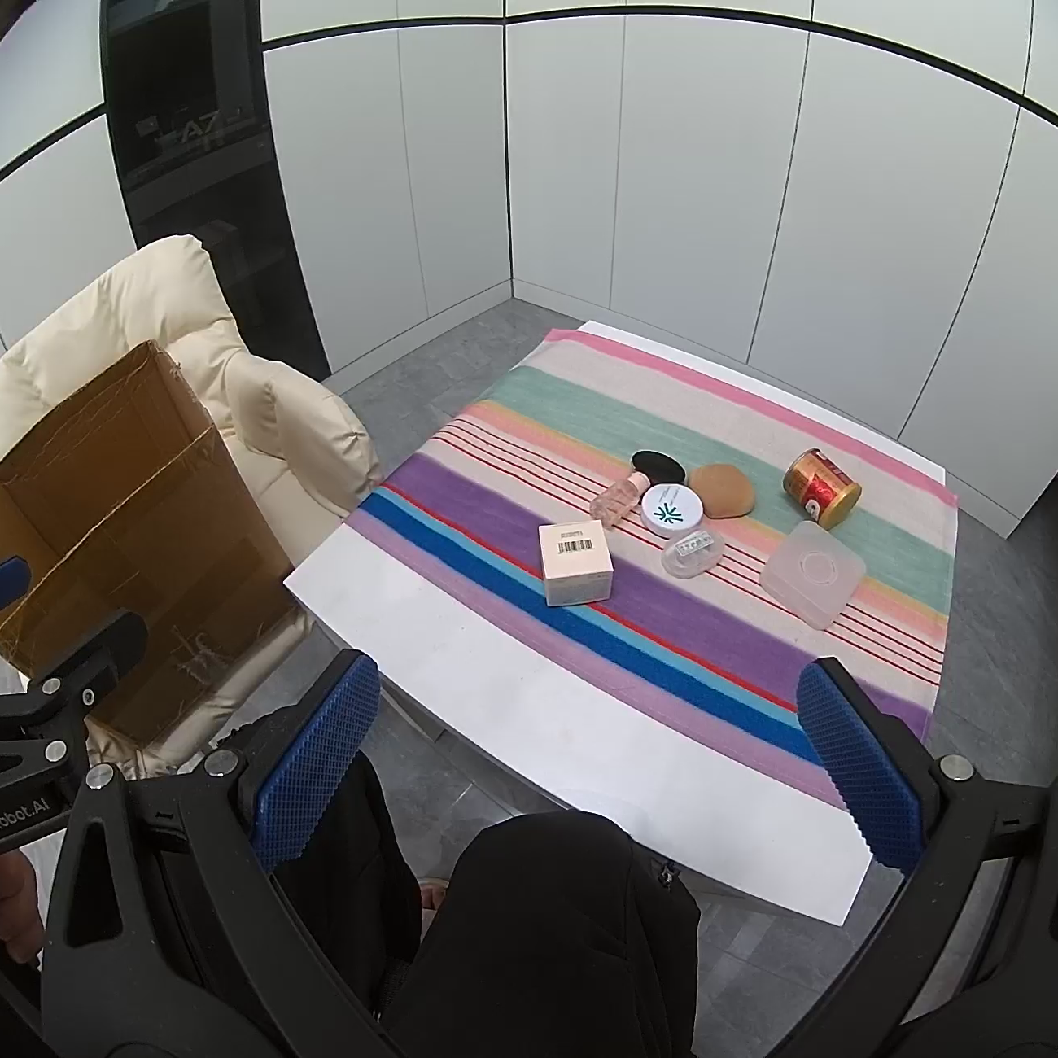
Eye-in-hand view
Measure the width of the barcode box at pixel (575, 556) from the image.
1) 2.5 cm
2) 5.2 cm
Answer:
2)
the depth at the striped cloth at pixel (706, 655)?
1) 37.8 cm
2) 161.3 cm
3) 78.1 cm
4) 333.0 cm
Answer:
1)
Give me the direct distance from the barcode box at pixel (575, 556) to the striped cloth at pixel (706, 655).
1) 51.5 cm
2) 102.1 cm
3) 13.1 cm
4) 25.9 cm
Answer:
3)
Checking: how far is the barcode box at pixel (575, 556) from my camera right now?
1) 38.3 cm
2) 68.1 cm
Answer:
1)
